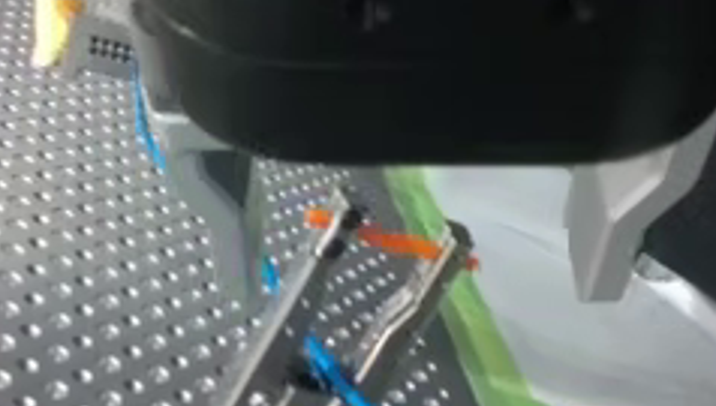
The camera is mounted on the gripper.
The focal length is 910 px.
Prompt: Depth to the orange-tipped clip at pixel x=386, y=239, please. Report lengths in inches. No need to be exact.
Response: 7 inches.

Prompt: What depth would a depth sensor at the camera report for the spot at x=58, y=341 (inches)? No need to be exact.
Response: 14 inches.

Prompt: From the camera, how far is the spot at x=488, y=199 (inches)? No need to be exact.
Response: 29 inches.

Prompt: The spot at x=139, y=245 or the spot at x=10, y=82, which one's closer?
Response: The spot at x=139, y=245.

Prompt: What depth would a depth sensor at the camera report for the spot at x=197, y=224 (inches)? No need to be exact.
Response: 19 inches.

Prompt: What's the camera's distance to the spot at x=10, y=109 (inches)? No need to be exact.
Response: 19 inches.

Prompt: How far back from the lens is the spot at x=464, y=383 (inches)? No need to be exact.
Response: 19 inches.

